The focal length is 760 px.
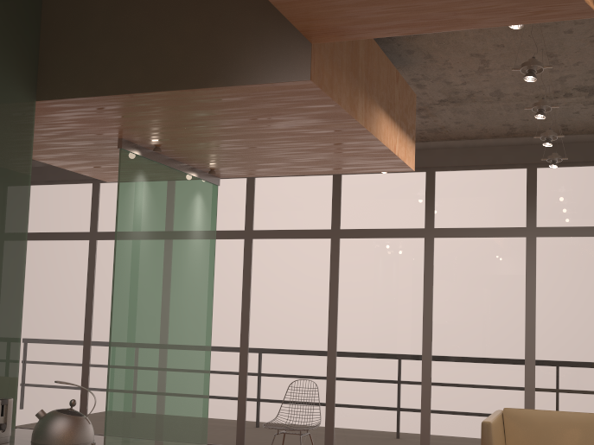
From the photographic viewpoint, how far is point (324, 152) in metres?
5.10

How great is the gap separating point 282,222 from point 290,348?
138 centimetres

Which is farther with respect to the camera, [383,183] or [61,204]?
[61,204]

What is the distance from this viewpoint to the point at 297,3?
10.4 ft

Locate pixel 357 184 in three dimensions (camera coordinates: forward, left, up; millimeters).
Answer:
(8136, -647, 403)

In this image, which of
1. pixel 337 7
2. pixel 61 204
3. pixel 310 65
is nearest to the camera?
pixel 337 7

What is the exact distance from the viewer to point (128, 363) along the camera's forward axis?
195 inches

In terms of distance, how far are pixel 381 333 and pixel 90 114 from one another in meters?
4.34

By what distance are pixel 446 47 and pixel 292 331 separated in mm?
3920

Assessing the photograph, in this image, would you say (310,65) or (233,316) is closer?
(310,65)

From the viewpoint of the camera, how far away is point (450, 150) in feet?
25.5

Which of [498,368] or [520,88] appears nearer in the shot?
[520,88]

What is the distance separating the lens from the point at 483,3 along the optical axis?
3.09 metres

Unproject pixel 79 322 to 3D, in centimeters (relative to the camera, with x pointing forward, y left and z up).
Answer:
(921, 257, -120)

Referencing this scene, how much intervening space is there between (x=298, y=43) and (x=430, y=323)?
459 cm

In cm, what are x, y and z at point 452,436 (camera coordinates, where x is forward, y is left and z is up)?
(740, -154, -213)

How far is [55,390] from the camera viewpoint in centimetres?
921

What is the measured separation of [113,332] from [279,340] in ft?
11.8

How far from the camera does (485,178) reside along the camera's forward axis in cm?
763

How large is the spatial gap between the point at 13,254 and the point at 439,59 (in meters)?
3.17

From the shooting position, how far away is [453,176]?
25.5 ft

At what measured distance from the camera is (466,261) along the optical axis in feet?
24.9

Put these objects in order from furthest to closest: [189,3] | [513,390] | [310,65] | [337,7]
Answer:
[513,390]
[189,3]
[310,65]
[337,7]
